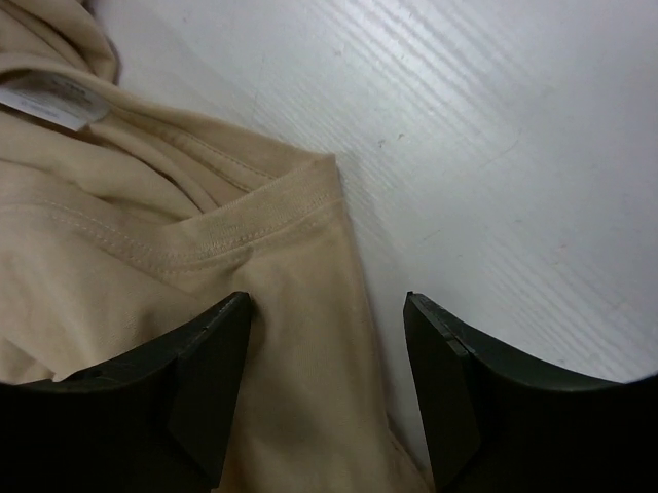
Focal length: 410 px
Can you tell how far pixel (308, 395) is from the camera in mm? 146
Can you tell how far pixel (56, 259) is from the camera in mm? 136
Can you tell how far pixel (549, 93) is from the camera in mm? 143
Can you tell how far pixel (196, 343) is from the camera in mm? 95
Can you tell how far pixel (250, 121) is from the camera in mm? 168
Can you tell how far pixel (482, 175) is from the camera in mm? 150
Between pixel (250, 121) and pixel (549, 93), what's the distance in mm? 114
